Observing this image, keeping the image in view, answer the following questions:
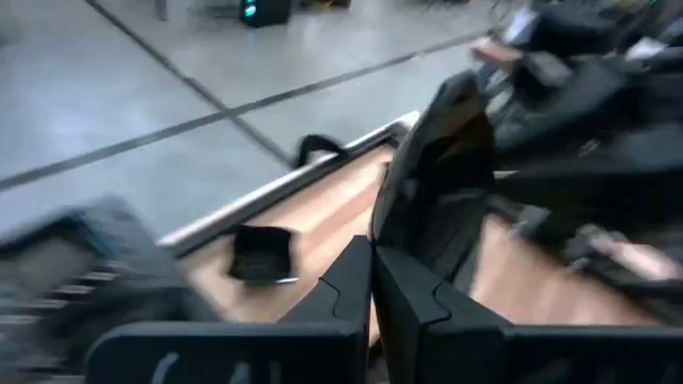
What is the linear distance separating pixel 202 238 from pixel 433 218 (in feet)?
1.340

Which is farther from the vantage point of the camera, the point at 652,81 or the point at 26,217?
the point at 26,217

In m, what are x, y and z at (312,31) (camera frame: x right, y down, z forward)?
(-0.341, -1.747, 3.676)

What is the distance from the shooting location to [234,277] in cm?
43.2

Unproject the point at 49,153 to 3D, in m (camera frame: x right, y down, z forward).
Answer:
(-1.406, -0.200, 1.632)

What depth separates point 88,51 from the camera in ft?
7.698

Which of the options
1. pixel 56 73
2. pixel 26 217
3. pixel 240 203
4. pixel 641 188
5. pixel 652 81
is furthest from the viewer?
pixel 56 73

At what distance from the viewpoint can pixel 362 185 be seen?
63.9cm

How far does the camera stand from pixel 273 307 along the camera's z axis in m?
0.429

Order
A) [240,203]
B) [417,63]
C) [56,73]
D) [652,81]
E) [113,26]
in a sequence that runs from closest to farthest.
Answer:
[652,81] < [240,203] < [56,73] < [113,26] < [417,63]

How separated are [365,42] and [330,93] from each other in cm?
141.6

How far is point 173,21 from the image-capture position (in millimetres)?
3035

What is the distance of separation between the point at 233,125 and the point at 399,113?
4.388 feet

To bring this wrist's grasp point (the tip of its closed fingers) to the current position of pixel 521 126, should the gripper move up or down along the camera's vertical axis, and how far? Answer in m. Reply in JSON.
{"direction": "up", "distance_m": 0.054}

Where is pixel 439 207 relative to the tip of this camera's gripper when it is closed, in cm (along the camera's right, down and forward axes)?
(2.3, -1.5, 1.1)

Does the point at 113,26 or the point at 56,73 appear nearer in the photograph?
the point at 56,73

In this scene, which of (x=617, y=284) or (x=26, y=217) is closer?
(x=617, y=284)

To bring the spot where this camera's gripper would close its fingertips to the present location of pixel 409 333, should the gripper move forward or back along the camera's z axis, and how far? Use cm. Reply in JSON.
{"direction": "back", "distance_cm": 4.1}

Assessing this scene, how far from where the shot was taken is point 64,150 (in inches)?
65.38

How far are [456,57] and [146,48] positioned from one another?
11.080ft

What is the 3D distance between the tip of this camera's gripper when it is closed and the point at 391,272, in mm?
30

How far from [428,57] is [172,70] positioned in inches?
109.61

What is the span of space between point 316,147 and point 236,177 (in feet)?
4.225

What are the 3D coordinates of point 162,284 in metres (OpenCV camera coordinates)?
(-0.137, 0.068, 0.260)

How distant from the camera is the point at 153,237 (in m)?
0.287

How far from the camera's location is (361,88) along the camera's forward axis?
2991 millimetres

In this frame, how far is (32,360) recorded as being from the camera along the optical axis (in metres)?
0.207
